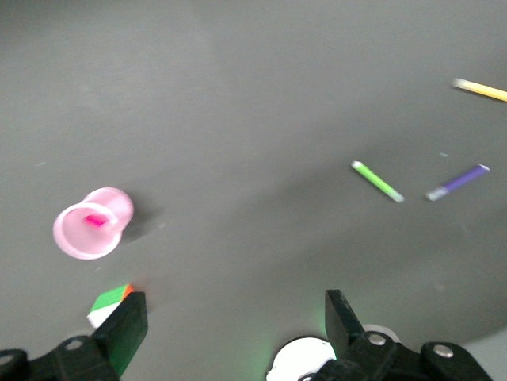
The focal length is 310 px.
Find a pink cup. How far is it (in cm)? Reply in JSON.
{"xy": [89, 228], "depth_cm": 52.2}
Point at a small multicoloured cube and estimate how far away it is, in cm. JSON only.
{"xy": [109, 299], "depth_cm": 56.5}
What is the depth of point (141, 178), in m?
0.546
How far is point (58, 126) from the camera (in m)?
0.502
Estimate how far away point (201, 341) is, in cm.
66.1
